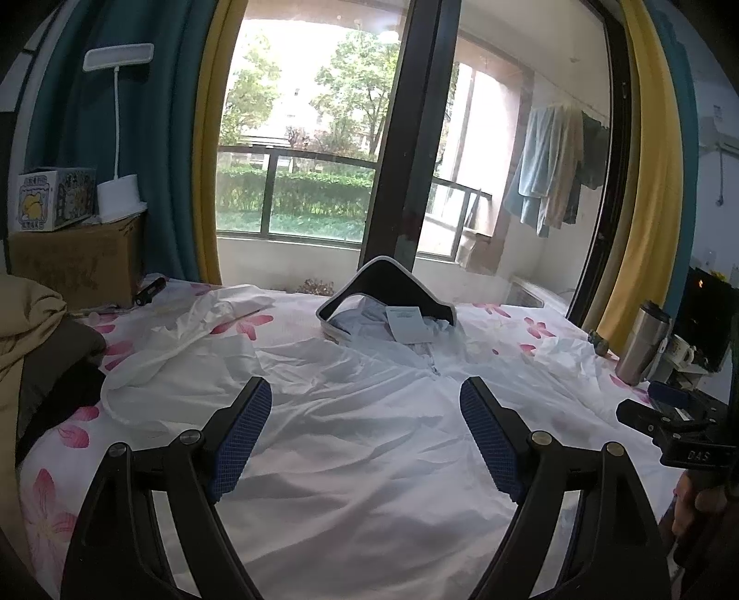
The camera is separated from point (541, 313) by 25.7 in.
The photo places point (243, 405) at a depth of 3.5 in.
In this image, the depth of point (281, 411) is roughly 9.8 in.
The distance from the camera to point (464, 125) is 79.8 in.
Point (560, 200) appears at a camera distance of 44.7 in.
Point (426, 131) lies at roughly 19.7 in from the camera.
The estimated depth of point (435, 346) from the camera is 17.0 in.
